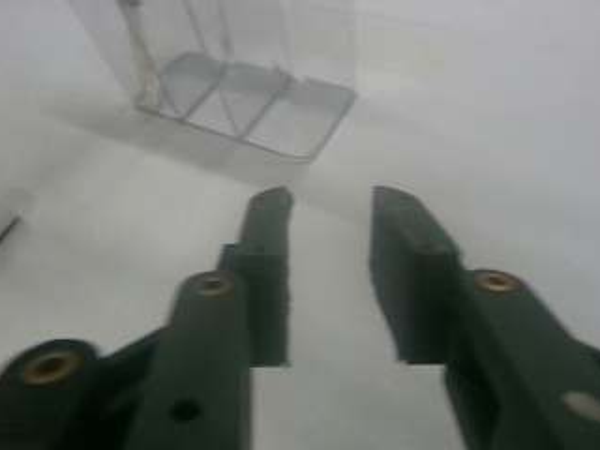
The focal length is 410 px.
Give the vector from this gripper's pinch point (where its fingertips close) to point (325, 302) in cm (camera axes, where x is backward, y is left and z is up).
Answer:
(-5.1, -0.1, -2.5)

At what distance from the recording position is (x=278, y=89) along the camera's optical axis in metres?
0.182

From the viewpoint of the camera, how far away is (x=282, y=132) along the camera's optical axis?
0.213 metres

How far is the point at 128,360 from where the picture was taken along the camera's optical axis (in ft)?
0.224

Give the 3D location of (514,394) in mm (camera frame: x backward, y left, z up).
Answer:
(-53, -28, -22)

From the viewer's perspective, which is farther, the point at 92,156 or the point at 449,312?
the point at 92,156

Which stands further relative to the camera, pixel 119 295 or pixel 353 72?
pixel 353 72

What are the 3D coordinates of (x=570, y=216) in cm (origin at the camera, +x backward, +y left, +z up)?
(-16.9, -11.3, 0.4)

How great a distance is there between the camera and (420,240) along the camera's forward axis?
0.078 meters

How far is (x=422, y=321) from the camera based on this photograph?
0.078 meters

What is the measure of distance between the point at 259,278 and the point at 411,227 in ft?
0.104

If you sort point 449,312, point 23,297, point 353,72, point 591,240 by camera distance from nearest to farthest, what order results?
point 449,312
point 591,240
point 23,297
point 353,72

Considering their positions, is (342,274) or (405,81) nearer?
(342,274)

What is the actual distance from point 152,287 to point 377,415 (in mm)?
106

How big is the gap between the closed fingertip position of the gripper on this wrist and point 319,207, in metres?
0.078

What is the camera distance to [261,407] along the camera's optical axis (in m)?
0.145

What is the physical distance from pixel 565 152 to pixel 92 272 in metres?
0.225

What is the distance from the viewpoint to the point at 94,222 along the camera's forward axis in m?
0.203

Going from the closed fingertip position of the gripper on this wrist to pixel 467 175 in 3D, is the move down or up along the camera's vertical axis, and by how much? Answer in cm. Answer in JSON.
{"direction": "up", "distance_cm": 2.9}

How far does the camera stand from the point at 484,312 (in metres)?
0.065

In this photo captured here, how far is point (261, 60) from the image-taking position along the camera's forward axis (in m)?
0.165

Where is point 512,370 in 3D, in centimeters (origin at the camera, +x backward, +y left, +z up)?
(-5.5, -2.9, -2.0)

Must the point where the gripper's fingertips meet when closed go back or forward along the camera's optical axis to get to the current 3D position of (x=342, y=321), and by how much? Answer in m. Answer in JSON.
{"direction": "forward", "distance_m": 0.046}

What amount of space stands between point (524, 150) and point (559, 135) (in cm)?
2.0

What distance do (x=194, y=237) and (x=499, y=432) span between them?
15.6 cm

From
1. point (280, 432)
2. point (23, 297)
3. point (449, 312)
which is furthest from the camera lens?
point (23, 297)

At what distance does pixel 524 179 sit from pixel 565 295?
0.184 feet
